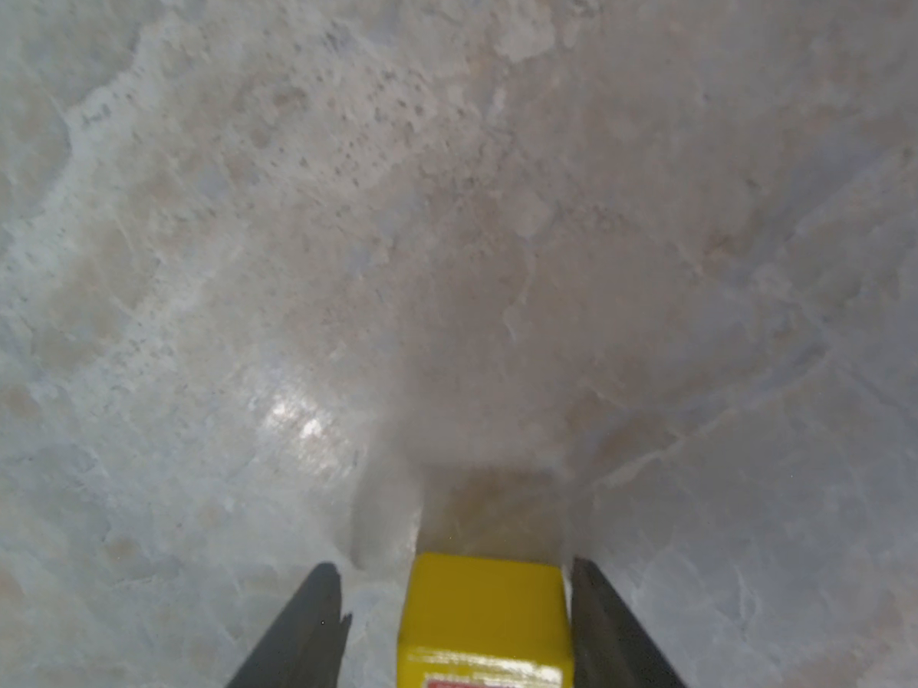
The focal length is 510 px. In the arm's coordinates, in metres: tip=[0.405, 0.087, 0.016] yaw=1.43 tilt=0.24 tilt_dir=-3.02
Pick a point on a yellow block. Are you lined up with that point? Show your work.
Yellow block: pixel (482, 632)
Going straight down, the gripper lands at: (460, 578)
Gap right in the picture ≈ 0.004 m
Gap up in the picture ≈ 0.001 m
Picture right, in the arm's axes = (cos(yaw), sin(yaw)) = (cos(1.43), sin(1.43)) = (0.140, 0.990)
Picture up, in the arm's axes = (-sin(yaw), cos(yaw)) = (-0.990, 0.140)
Move = gap right * picture right + gap up * picture up = 0.004 * (0.140, 0.990) + 0.001 * (-0.990, 0.140) = (0.000, 0.004) m
New position = tip + move = (0.405, 0.087) + (0.000, 0.004) = (0.405, 0.091) m
Distance to move = sqrt(0.000^2 + 0.004^2) = 0.004 m
Lined up (within 0.02 m)? 0.004 < 0.02, so yes
